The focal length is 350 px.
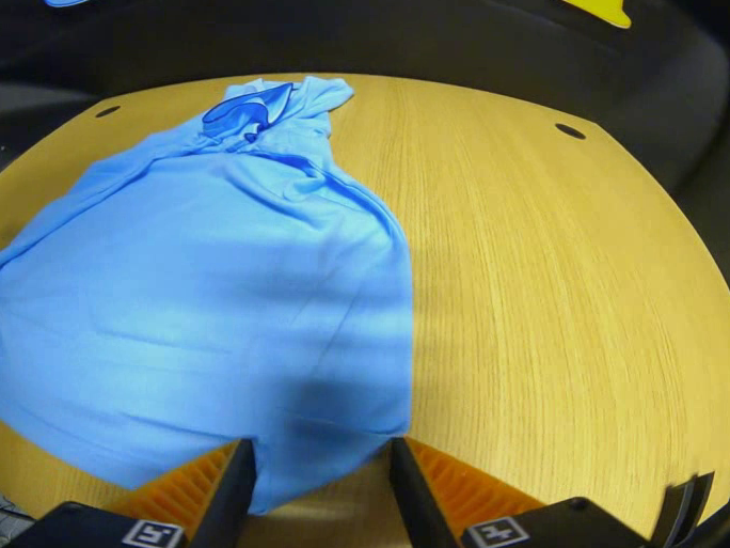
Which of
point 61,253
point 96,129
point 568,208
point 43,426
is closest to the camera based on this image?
point 43,426

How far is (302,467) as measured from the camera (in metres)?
0.123

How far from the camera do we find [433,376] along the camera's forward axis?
6.30 inches

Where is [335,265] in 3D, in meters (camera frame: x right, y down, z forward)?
(-0.017, -0.006, 0.203)

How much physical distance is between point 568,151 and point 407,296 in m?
0.391

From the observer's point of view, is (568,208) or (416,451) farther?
(568,208)

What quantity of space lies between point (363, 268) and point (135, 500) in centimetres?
17.4

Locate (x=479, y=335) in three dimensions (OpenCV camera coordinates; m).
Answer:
(0.064, 0.037, 0.178)

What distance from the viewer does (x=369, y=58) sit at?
0.504 metres

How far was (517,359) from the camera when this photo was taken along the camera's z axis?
0.556 feet

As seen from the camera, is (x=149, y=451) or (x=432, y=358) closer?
(x=149, y=451)

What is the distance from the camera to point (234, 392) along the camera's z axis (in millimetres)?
143

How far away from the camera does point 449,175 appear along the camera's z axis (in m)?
0.294

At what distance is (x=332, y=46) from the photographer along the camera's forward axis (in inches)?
18.94

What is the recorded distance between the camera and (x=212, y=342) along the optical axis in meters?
0.160

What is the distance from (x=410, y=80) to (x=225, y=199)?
1.607 feet

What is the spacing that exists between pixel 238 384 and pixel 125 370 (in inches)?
2.61

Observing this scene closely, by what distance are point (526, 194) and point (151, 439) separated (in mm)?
346

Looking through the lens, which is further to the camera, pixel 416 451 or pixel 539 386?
pixel 539 386

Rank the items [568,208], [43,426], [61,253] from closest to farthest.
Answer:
[43,426] < [61,253] < [568,208]

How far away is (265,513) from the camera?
0.105m

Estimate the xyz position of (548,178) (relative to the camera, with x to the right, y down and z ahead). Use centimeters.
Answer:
(19.7, -11.6, 31.6)

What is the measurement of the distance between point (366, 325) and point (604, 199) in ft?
1.081
